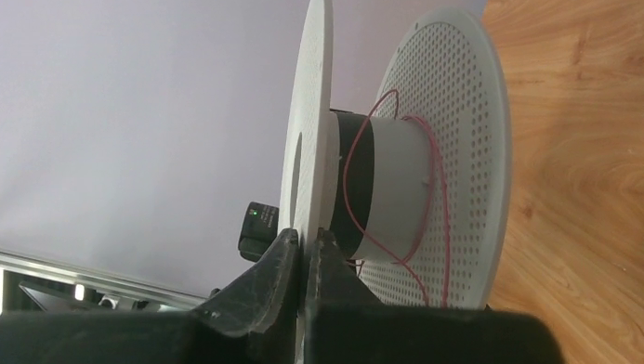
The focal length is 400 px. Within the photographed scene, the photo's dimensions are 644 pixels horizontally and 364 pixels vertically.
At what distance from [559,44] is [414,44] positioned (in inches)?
11.47

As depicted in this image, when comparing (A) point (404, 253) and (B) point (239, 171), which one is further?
(B) point (239, 171)

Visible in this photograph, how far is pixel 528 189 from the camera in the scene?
424 millimetres

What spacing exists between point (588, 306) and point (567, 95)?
20.8cm

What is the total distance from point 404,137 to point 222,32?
0.622 meters

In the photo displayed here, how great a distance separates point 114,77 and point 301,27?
370 mm

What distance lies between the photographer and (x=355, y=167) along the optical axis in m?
0.213

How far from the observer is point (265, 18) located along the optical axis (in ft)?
2.394

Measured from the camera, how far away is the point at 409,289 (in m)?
0.209

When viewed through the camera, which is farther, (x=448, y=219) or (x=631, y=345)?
(x=631, y=345)

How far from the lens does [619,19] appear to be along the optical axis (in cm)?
35.1

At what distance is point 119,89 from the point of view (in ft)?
2.515

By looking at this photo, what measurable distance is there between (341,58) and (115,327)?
2.465 feet

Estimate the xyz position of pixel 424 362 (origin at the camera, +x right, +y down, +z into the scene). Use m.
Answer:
(0.008, 0.014, 0.030)

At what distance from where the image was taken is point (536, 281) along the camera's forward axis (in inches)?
14.65

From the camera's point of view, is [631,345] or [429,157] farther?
[631,345]

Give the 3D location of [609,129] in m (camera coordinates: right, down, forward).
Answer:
(0.238, -0.044, 0.331)

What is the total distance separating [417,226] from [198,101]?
0.656 meters

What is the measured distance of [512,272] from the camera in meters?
0.414

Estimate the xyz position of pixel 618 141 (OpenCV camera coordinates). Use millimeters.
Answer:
(236, -32, 317)

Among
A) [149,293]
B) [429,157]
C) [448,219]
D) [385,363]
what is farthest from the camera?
[149,293]

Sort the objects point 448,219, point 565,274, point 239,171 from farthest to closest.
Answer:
point 239,171
point 565,274
point 448,219

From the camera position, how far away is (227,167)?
0.798 meters
